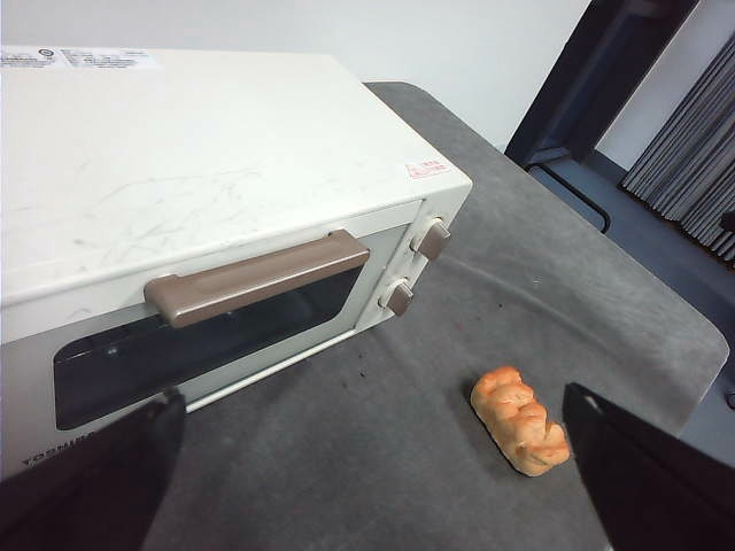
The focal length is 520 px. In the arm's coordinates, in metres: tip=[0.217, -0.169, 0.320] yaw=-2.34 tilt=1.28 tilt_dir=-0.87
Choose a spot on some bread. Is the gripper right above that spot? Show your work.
Bread: pixel (519, 419)
Going straight down, the gripper lands: below the image
Gap right in the image: about 0.220 m
Gap up in the image: about 0.224 m
Image right, in the arm's axes = (cos(yaw), sin(yaw)) = (cos(-2.34), sin(-2.34)) = (-0.696, -0.718)
Image up, in the arm's axes = (-sin(yaw), cos(yaw)) = (0.718, -0.696)
Move = gap right * image right + gap up * image up = 0.220 * (-0.696, -0.718) + 0.224 * (0.718, -0.696) = (0.008, -0.314) m
New position = tip + move = (0.217, -0.169) + (0.008, -0.314) = (0.225, -0.483) m
Distance to move = sqrt(0.008^2 + (-0.314)^2) = 0.314 m
Lined up (within 0.02 m)? 0.314 >= 0.02, so no
